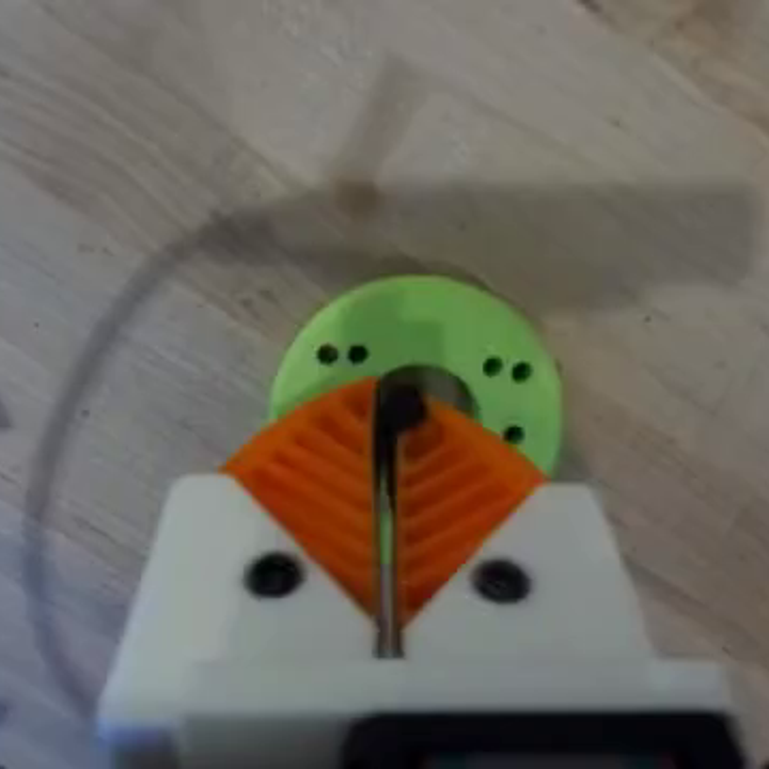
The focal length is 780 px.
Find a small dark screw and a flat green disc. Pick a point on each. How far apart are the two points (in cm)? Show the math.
Small dark screw: at (398, 402), depth ≈ 18.5 cm
Flat green disc: at (406, 321), depth ≈ 22.7 cm
Gap across the image ≈ 2.2 cm
Depth gap = 22.7 − 18.5 = 4.2 cm
Distance = √(gap across the image² + depth gap²) = √(2.2² + 4.2²) = 4.7 cm
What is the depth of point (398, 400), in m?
0.185
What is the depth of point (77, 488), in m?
0.249
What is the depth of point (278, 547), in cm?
14.7
